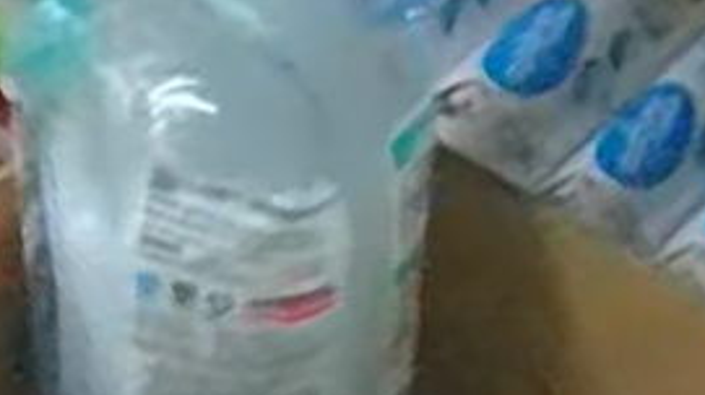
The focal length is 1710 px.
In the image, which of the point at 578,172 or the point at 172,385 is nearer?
the point at 172,385

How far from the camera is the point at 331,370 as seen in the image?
0.505 metres

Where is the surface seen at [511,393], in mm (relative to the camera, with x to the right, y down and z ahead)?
(52, 64, 562)

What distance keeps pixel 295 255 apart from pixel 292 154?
3.0cm

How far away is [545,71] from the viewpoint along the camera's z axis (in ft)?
2.143

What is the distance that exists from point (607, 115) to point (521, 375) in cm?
13.2

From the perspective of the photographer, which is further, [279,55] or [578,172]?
[578,172]

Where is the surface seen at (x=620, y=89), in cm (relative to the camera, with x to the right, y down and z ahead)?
(10.4, -4.2, 66.2)

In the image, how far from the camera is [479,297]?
1.810 feet

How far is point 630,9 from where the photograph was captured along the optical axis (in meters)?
0.683

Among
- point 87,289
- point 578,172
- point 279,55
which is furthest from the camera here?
point 578,172

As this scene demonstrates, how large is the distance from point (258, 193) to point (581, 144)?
20.7 centimetres

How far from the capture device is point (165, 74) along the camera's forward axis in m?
0.477

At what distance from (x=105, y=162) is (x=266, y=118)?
0.066 m

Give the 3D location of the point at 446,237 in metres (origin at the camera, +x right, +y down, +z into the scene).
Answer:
(0.030, 0.013, 0.545)

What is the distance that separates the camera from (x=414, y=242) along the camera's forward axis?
1.670 ft

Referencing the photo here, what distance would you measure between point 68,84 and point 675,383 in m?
0.218

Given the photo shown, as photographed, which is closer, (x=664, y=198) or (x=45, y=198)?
(x=45, y=198)

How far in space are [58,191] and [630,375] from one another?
19.4cm

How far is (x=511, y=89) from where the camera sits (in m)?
0.642

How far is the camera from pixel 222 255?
47.1 centimetres

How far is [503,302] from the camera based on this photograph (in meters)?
0.552

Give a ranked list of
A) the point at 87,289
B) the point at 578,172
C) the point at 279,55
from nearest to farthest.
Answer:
the point at 279,55 → the point at 87,289 → the point at 578,172
